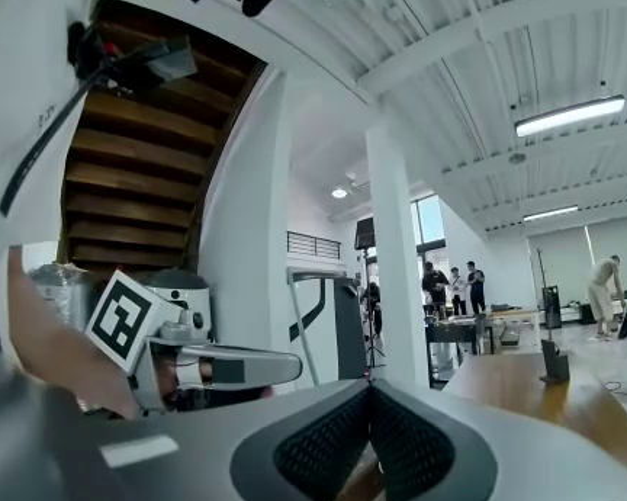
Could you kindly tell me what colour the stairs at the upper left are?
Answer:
Dark brown
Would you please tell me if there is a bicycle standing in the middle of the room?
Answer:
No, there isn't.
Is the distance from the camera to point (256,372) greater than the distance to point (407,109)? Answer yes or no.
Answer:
no
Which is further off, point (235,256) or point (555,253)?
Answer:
point (555,253)
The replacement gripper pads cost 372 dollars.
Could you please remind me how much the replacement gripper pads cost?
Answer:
The replacement gripper pads cost 372 dollars.
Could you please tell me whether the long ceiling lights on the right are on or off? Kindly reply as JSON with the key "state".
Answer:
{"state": "on"}
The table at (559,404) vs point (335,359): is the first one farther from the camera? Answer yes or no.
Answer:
no
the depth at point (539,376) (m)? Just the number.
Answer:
0.46
